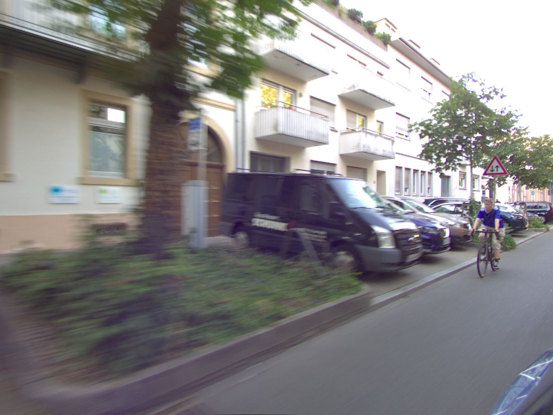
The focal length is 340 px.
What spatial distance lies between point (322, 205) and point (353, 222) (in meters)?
1.58

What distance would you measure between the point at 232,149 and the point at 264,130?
1.35 metres

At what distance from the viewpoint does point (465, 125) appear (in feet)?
39.9

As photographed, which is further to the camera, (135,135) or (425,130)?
(425,130)

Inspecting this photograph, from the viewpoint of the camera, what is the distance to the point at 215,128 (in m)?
11.3

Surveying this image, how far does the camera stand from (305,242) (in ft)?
21.0

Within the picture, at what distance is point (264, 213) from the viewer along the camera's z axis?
794cm

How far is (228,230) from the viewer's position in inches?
348

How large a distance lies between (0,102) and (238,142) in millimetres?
6725

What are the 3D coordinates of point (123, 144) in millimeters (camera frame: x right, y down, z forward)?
(-4203, -1673, 9152)

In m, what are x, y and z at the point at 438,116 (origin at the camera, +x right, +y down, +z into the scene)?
(5.84, -3.16, 12.77)

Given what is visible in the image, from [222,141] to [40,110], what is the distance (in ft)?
17.6

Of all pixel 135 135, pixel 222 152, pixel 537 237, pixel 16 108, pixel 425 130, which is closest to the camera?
pixel 16 108

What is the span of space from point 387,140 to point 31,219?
1563 cm

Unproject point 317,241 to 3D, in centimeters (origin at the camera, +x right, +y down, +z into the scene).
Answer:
(81, 66, 693)

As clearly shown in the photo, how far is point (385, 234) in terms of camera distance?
6295 mm

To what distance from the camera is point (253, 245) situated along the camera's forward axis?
8.30 metres

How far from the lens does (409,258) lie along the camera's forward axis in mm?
6477

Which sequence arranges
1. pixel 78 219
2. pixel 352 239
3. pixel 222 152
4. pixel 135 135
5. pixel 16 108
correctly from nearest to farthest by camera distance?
pixel 78 219, pixel 352 239, pixel 16 108, pixel 135 135, pixel 222 152

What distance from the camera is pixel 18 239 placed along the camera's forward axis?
729cm

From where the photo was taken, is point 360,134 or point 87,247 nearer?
point 87,247

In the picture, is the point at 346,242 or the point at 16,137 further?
the point at 16,137

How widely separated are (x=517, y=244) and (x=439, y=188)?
604 inches
